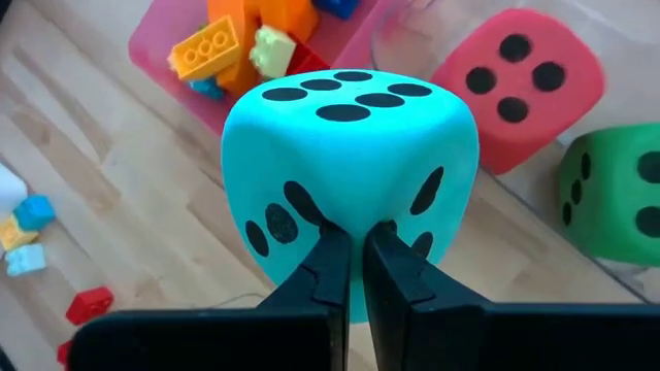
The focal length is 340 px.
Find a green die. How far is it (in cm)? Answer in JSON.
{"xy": [614, 191], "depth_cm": 18.4}
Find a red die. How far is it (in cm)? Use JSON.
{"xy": [516, 88], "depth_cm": 19.6}
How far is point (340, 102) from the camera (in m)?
0.129
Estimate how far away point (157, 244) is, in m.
0.370
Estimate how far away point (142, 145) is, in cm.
38.4
